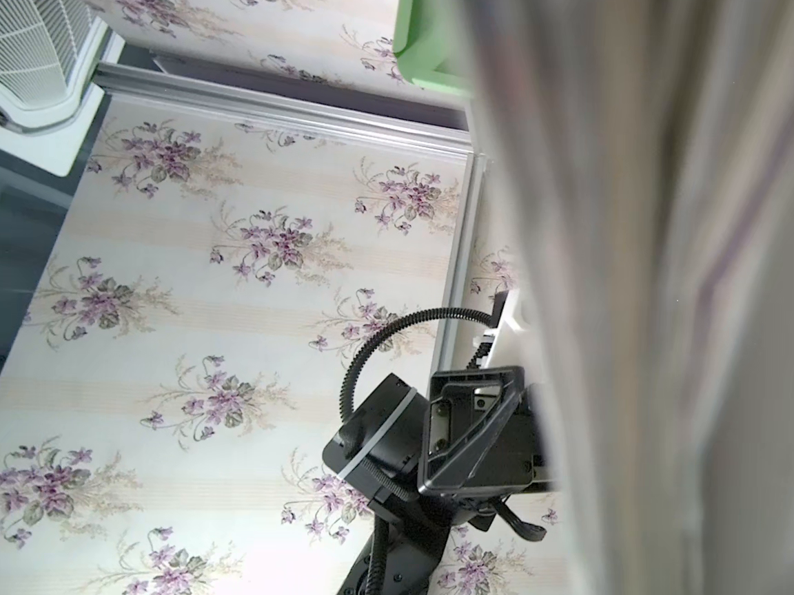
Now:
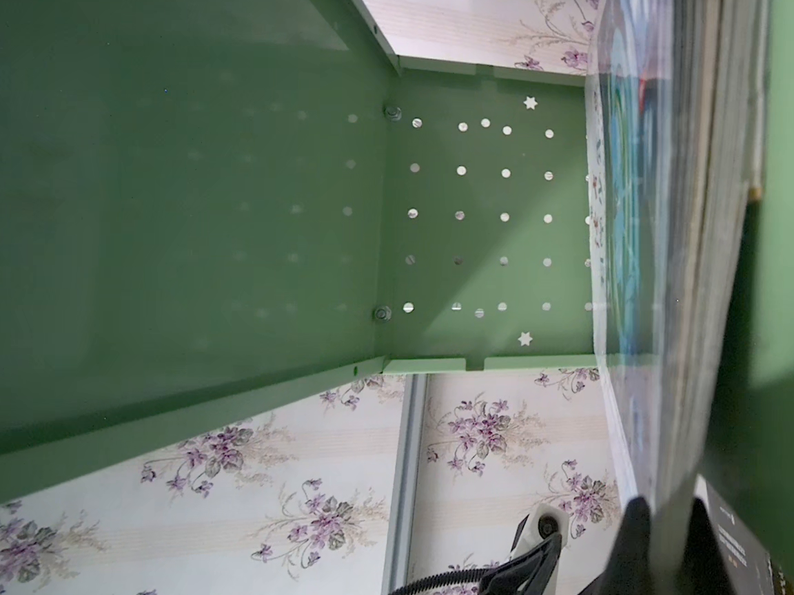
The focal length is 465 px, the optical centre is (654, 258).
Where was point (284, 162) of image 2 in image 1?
out of view
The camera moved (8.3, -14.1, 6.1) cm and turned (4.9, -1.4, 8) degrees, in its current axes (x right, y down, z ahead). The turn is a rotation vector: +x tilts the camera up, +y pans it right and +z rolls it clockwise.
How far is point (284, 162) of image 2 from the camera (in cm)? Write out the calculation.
In image 1: out of view, so can't triangulate
Depth by eye ≈ 19.8 cm
